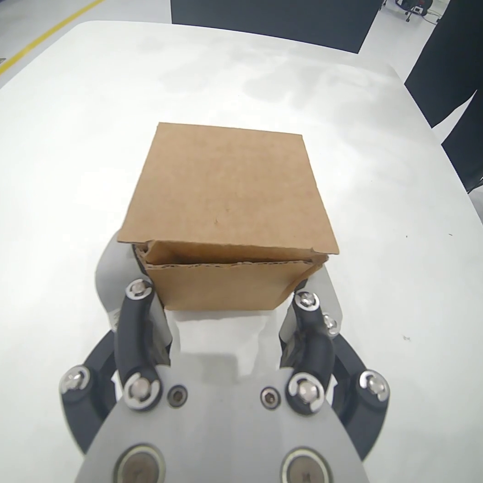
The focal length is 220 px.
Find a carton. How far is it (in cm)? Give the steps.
Location: (226, 205)
Edge pixels: (126, 213), (331, 226)
Span in pixels = √((331 - 126)² + (226 - 213)²) = 205 px
Actual span ≈ 8.1 cm
Depth = focal length · actual span / span in pixels = 220 · 8.1 / 205 = 8.7 cm
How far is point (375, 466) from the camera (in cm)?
11.4
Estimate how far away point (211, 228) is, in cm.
8.2
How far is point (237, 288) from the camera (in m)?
0.11
